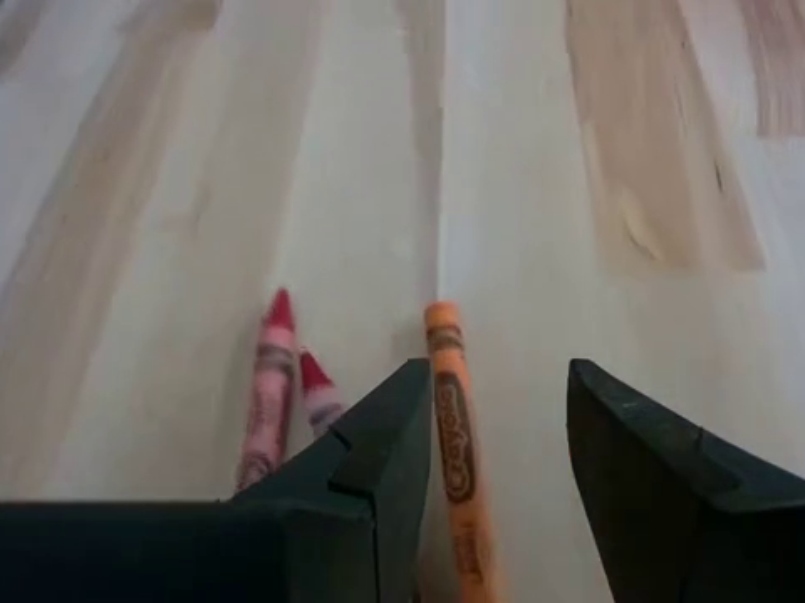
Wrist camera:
(1) If a person described the orange crayon @ (455,417) as being to the left of the red crayon @ (277,345) here, did they get it right?
Solution: no
(2) Exchanging the orange crayon @ (455,417) with the red crayon @ (277,345), does the red crayon @ (277,345) travel toward the image's left or right side?
Solution: right
